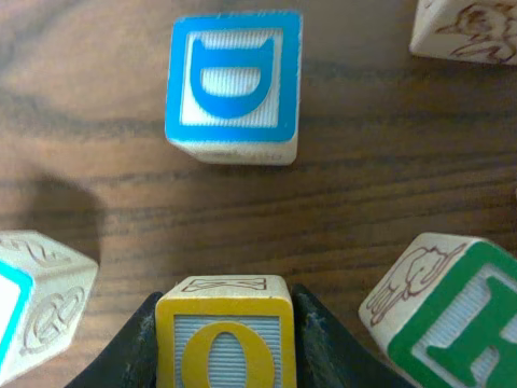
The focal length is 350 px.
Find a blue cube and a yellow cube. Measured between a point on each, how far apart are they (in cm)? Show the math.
Blue cube: at (234, 79), depth ≈ 7.8 cm
Yellow cube: at (224, 314), depth ≈ 7.6 cm
Gap across the image ≈ 5.2 cm
Depth gap = 7.8 − 7.6 = 0.2 cm
Straight-line distance = √(gap across the image² + depth gap²) = √(5.2² + 0.2²) = 5.2 cm
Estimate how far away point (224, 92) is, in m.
0.078
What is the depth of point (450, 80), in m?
0.097
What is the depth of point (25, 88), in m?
0.127
